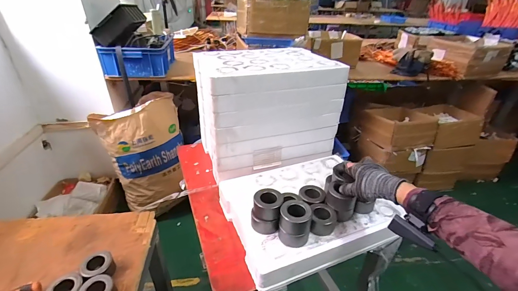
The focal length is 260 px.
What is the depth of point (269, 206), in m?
0.519
